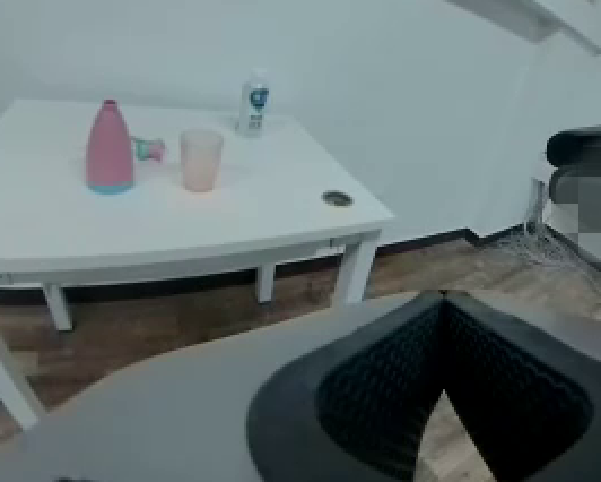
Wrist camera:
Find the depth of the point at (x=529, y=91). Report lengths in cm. Depth: 150.2 centimeters.
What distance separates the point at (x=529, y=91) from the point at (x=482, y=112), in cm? Around 40.2 centimeters, point to point.
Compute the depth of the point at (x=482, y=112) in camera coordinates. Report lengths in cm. About 148.9 centimeters from the camera.
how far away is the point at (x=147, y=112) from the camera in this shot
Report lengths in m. I'd estimate 0.951 meters.
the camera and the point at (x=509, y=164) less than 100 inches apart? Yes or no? Yes.
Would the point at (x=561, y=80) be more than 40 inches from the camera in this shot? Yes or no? Yes.
